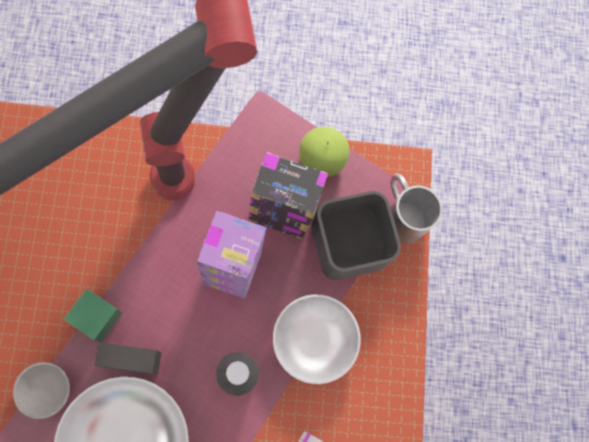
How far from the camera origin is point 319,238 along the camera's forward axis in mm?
1060

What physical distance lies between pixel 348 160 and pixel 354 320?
28.2 centimetres

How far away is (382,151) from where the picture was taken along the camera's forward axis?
45.90 inches

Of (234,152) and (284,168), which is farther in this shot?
(234,152)

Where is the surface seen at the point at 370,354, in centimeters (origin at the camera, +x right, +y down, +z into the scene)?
(12.2, 21.5, 107.9)

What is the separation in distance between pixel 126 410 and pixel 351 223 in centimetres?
46.2

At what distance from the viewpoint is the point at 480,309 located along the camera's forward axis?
1910mm

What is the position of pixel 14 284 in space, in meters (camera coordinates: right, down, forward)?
(-0.440, 0.100, 1.055)

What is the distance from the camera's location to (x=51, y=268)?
106.6 cm

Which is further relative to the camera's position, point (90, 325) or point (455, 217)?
point (455, 217)

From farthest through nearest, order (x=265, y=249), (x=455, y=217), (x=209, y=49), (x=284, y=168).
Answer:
1. (x=455, y=217)
2. (x=265, y=249)
3. (x=284, y=168)
4. (x=209, y=49)

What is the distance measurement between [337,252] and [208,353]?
0.264 metres

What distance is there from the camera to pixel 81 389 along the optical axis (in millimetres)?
1025

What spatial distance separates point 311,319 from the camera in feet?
3.537

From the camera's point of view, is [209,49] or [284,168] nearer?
[209,49]

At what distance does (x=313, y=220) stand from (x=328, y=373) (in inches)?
9.61

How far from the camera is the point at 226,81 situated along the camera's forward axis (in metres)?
2.010

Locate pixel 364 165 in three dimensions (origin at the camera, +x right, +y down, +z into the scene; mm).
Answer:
(121, -96, 1156)

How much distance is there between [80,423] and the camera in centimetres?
99.9

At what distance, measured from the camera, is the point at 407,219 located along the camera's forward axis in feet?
3.722

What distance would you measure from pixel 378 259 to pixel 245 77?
1070 mm

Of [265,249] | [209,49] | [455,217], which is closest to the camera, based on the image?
[209,49]

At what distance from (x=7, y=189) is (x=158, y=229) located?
0.442 m
